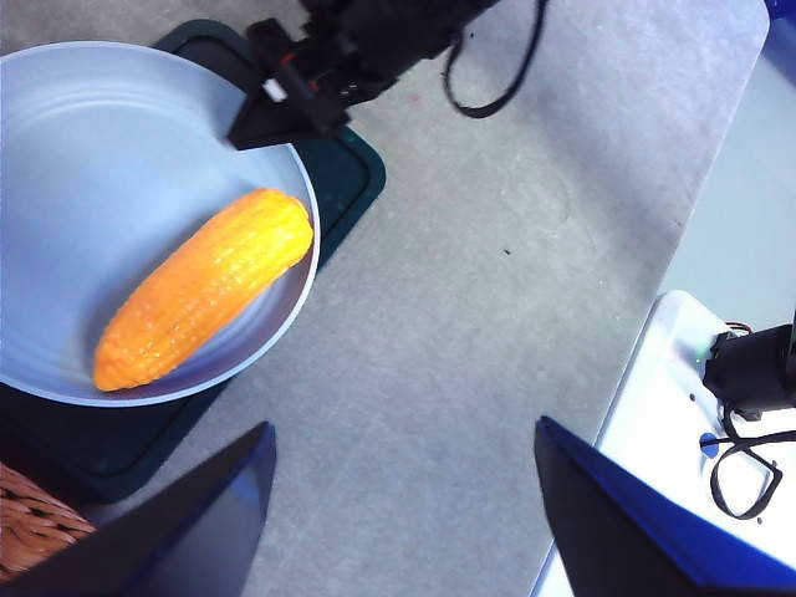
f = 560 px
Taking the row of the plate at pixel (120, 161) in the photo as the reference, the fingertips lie below it.
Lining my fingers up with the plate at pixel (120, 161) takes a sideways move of 0.171 meters left.
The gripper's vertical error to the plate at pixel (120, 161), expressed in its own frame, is 0.030 meters up.
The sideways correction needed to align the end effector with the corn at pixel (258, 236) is 0.082 meters left.
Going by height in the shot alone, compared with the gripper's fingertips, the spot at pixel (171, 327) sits higher.
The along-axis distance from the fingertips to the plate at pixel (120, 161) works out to 0.238 meters.
